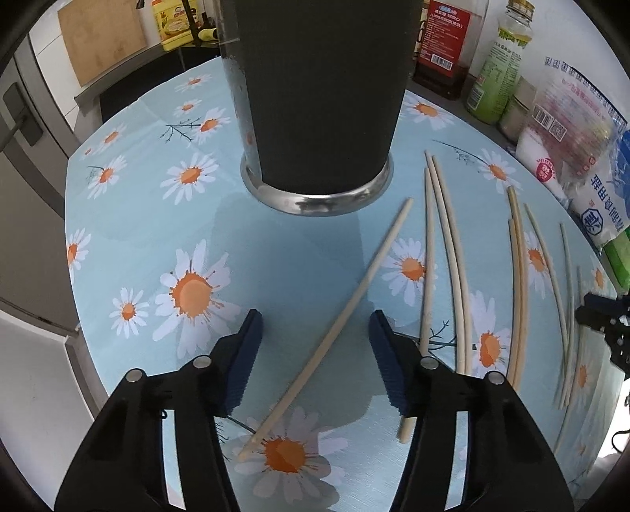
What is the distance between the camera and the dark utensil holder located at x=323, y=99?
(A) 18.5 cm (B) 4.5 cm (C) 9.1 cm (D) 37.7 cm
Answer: C
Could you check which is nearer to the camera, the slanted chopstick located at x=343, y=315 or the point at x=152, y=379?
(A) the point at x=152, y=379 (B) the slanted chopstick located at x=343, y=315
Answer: A
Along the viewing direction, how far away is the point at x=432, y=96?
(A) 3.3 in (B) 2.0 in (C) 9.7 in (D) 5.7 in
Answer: C
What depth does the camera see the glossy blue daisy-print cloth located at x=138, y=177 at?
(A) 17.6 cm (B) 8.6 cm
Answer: A
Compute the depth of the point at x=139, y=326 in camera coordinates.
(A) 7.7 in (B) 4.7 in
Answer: B
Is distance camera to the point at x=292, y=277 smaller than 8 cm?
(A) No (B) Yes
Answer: A
